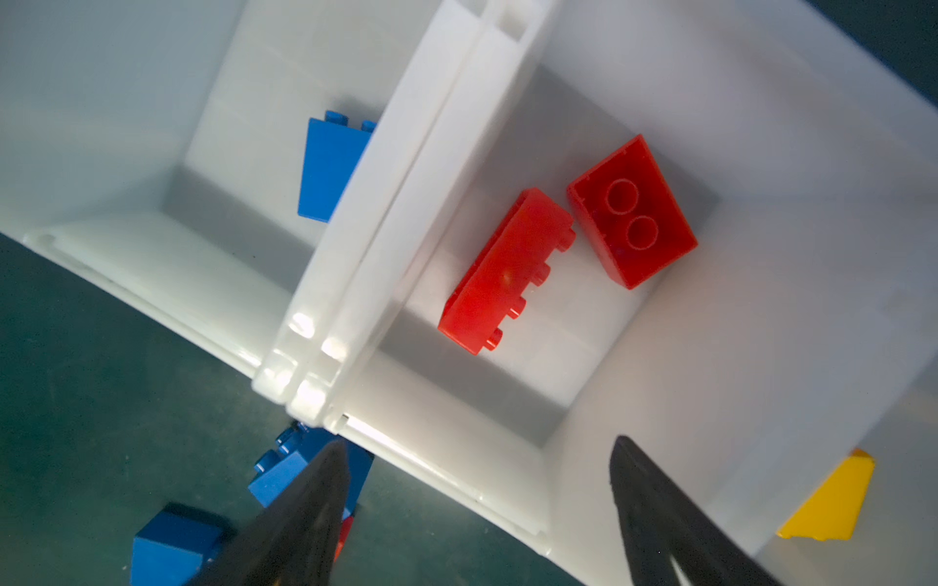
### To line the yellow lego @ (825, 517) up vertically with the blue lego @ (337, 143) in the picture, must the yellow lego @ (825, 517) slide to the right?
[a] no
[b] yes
a

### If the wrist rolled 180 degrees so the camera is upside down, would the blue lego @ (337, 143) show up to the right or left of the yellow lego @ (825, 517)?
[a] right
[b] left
a

